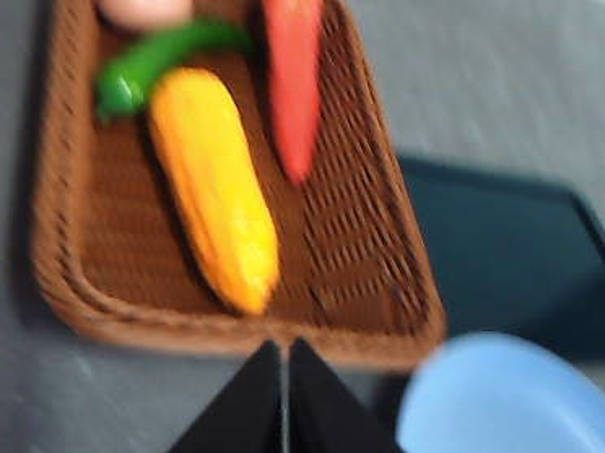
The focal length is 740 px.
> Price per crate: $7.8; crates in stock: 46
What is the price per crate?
The price per crate is $7.8.
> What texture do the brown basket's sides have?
The sides have a woven texture.
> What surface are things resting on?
A flat grey surface
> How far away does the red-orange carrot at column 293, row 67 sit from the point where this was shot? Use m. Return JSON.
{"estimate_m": 0.448}
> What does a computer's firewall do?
Filters network traffic
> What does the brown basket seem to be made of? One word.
Wicker
